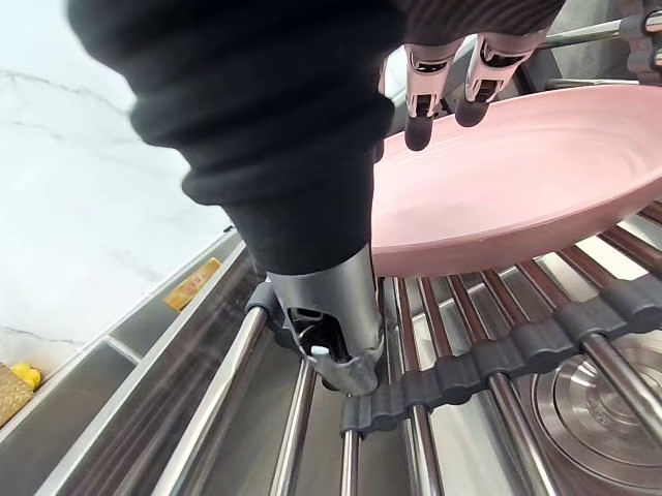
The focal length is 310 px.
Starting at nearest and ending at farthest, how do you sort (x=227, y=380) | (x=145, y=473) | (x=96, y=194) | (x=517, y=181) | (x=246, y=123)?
(x=246, y=123) < (x=227, y=380) < (x=145, y=473) < (x=517, y=181) < (x=96, y=194)

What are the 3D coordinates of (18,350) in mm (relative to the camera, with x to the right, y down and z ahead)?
(-488, 144, 494)

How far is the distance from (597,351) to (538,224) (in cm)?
4.0

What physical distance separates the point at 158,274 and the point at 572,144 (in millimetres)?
499

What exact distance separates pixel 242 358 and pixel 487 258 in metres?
0.084

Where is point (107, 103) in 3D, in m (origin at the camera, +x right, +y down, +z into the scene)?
(-0.278, -0.202, 0.401)

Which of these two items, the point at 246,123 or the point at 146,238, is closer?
the point at 246,123

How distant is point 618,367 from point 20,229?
0.635 m

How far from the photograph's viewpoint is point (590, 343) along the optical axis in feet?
0.260

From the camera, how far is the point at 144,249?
46.2cm

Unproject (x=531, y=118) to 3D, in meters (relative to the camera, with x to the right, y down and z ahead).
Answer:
(0.140, -0.096, 0.210)

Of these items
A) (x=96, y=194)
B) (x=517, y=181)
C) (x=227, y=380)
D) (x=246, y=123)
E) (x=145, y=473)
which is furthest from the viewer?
(x=96, y=194)

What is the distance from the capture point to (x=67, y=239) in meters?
0.455

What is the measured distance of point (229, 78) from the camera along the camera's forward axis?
45 millimetres

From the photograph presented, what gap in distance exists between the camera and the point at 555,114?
0.198 metres

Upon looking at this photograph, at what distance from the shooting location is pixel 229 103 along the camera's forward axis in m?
0.046

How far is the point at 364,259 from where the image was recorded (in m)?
0.071

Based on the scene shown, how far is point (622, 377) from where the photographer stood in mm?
66

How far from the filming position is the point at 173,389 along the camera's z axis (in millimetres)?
170

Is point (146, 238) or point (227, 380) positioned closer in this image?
point (227, 380)

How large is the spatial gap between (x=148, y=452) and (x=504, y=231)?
16.7 cm

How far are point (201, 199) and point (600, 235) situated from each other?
131 mm

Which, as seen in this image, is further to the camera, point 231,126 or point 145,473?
point 145,473
